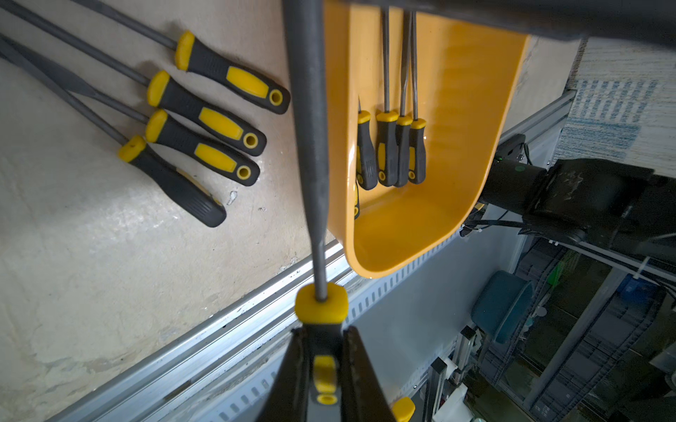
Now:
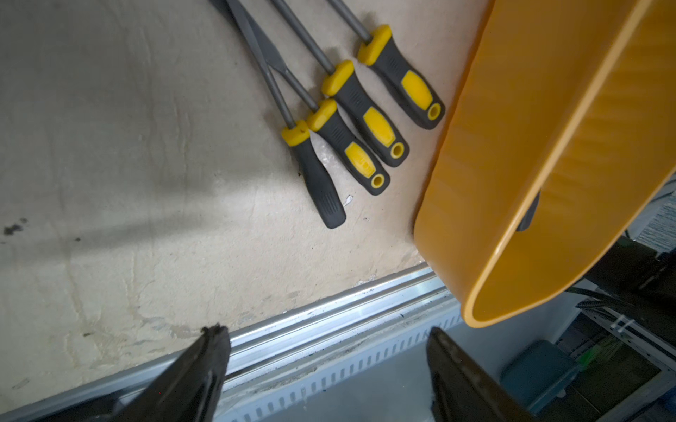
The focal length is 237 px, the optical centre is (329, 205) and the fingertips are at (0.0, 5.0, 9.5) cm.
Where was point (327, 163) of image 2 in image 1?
[192, 168]
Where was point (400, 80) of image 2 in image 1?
[225, 76]
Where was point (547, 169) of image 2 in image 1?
[352, 122]
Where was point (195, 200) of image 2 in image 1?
[54, 236]
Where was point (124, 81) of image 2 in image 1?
out of view
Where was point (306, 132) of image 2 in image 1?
[138, 145]
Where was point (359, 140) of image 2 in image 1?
[211, 139]
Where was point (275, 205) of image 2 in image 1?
[151, 219]
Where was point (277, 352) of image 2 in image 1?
[220, 355]
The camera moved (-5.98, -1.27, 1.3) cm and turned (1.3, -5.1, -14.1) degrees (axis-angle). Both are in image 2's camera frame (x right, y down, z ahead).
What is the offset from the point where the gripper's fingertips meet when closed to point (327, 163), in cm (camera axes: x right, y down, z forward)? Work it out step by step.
Match in image 1: (192, 168)
Lens distortion: small
Corrected for the turn = (192, 168) rotated by (-1.3, 5.1, 14.1) degrees = (231, 147)
Shift in x = 231 - 327 = -96 px
Pixels from centre = 231 - 329 = -98 px
Depth = (focal length * move right - pixels from centre * move ahead) / shift = (237 * (-5.98) - (-98) * 1.3) / (-96) = (-1417.26 - (-127.4)) / (-96) = -1289.86 / (-96) = 13.4 cm
Right of the camera = (x - centre x) * depth / focal length = (327 - 329) * 13.4 / 237 = -0.1 cm
Down from the camera = (y - centre y) * depth / focal length = (163 - 205) * 13.4 / 237 = -2.4 cm
From the fingertips = (right, down, depth) - fingertips = (-0.1, -2.4, 13.4) - (0.0, 5.0, 9.5) = (-0.1, -7.4, 3.9) cm
Between the fingers? no
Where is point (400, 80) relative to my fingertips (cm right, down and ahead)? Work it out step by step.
Match in image 1: (225, 76)
Lens distortion: small
Corrected for the turn = (225, 76) rotated by (-1.3, 5.1, 14.1) degrees = (282, 68)
Shift in x = 282 - 400 = -118 px
Pixels from centre = 282 - 329 = -47 px
Depth = (focal length * move right - pixels from centre * move ahead) / shift = (237 * (-5.98) - (-47) * 1.3) / (-118) = (-1417.26 - (-61.1)) / (-118) = -1356.16 / (-118) = 11.5 cm
Right of the camera: about 3.5 cm
Down from the camera: about -5.7 cm
From the fingertips = (right, down, depth) - fingertips = (3.5, -5.7, 11.5) - (0.0, 5.0, 9.5) = (3.5, -10.7, 2.0) cm
Between the fingers? no
